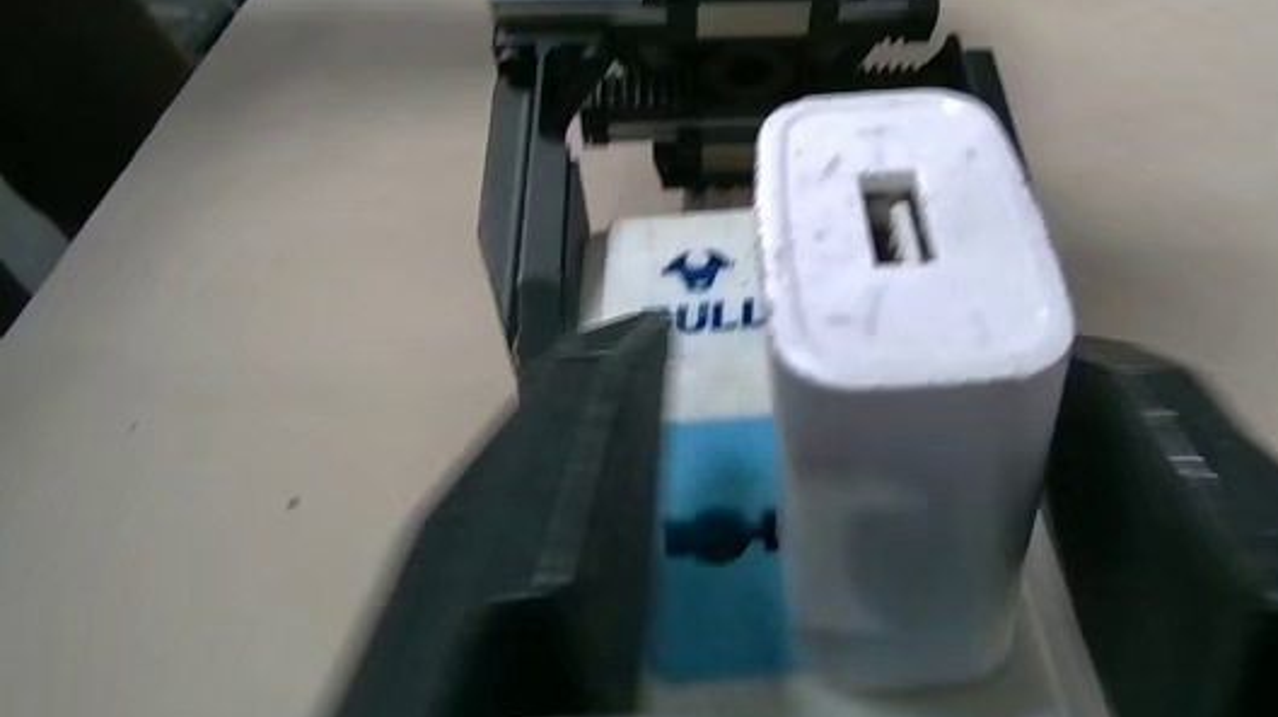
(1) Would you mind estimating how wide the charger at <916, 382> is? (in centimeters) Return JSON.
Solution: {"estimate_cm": 2.2}
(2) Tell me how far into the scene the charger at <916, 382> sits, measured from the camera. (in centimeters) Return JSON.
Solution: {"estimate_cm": 6.9}
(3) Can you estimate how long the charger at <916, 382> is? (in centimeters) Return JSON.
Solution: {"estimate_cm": 5.7}
